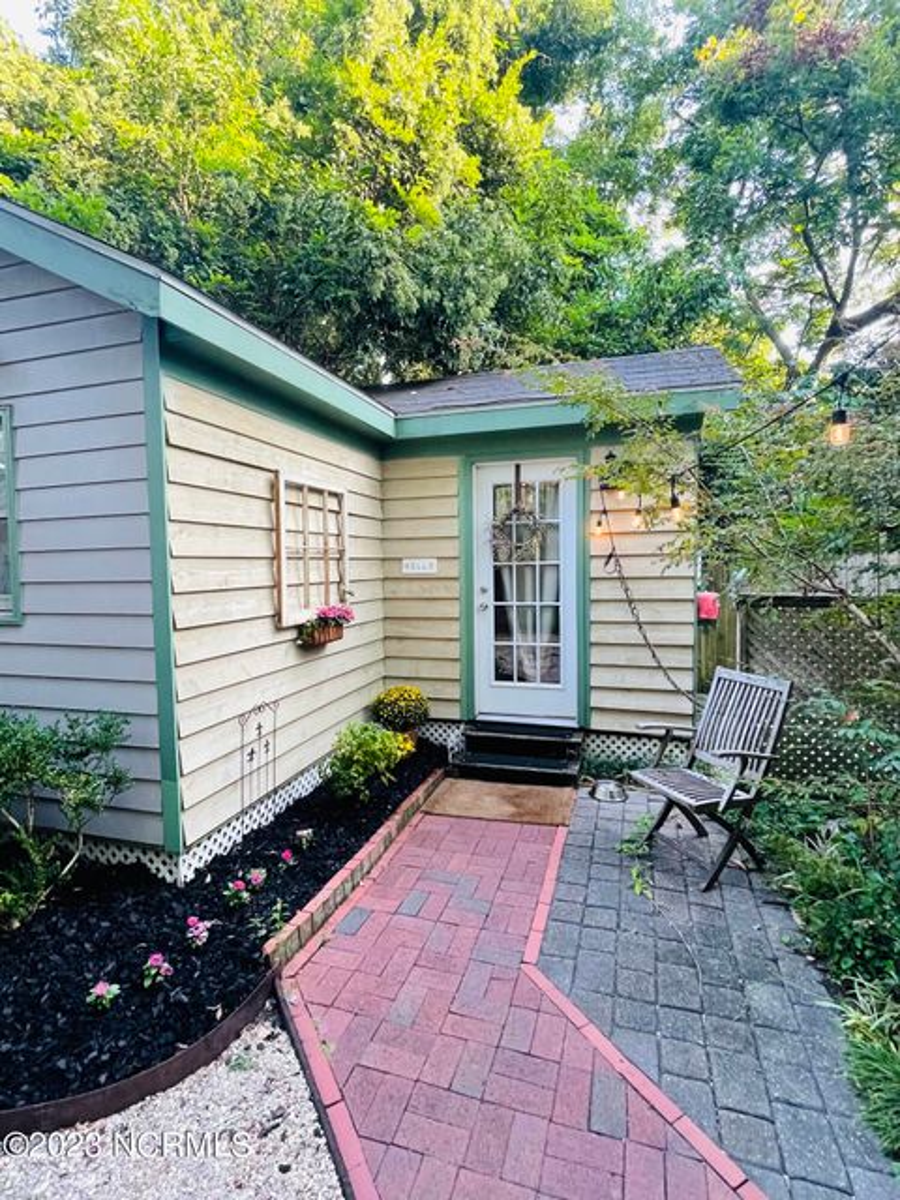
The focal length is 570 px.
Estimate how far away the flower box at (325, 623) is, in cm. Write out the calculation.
Edges: (296, 639), (354, 613)
True size ≈ 41.4 cm
Size in pixels = √((354 − 296)² + (639 − 613)²) = 64 px
Depth = focal length × true size / size in pixels = 570 × 41.4 / 64 = 368.7 cm
